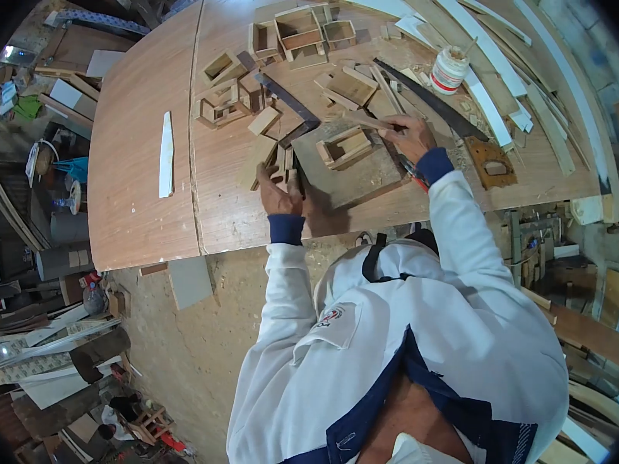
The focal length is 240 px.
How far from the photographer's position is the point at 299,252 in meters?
0.442

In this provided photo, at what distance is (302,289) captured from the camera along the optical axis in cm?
43.6

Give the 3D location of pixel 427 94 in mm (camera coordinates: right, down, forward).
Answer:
(289, -343, 465)

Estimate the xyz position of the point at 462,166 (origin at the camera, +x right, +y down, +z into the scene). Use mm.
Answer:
(367, -161, 471)

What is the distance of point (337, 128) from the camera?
490 mm

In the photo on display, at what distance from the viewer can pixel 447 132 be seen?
0.464m

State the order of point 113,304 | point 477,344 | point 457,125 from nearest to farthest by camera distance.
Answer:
point 477,344
point 457,125
point 113,304

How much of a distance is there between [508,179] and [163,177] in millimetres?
988

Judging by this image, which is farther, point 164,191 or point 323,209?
point 164,191

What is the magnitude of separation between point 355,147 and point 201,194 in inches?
17.35

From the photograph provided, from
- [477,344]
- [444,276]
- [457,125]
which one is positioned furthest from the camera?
[457,125]

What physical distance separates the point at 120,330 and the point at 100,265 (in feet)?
5.942

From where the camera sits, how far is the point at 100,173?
2.563 ft

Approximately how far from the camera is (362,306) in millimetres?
321

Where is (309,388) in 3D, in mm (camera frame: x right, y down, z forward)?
(0, 156, 201)

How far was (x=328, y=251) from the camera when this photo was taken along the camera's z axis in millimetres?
1345

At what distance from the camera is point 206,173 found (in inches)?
24.57

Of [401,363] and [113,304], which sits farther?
[113,304]

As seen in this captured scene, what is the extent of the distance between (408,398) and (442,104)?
1.991ft

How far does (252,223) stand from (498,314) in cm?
54.7

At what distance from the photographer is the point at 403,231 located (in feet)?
4.077

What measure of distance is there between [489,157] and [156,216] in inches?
38.62
